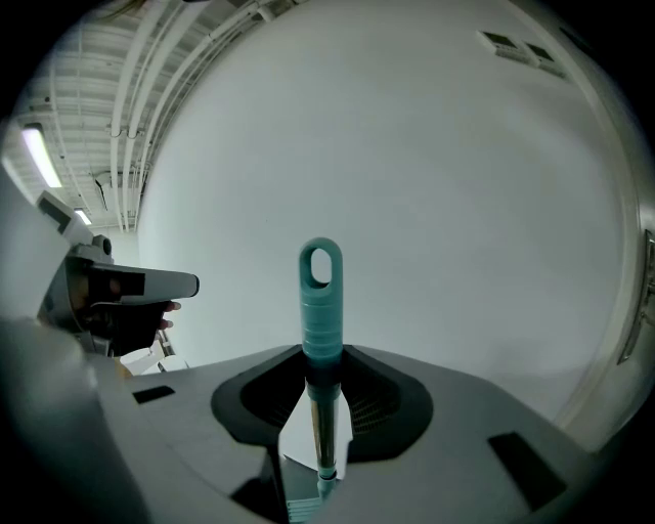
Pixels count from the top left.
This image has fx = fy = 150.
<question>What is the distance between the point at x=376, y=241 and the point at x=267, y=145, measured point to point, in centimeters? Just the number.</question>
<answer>29.2</answer>
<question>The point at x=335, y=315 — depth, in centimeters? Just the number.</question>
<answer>8.2</answer>
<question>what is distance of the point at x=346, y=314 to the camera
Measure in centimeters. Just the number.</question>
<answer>23.4</answer>
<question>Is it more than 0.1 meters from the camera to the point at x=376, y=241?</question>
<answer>Yes</answer>
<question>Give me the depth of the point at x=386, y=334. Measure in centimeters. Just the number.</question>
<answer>21.0</answer>
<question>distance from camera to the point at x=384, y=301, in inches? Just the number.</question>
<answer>8.1</answer>
